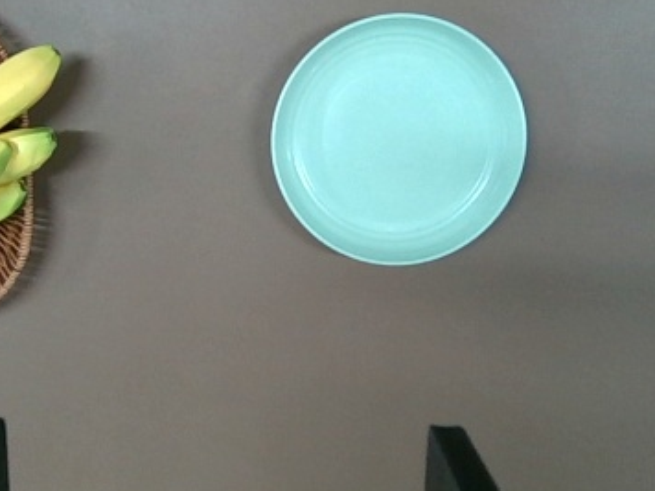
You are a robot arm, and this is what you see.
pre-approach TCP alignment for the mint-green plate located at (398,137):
Right by 5 in, then up by 3 in
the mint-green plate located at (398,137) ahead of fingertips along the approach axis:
17 in
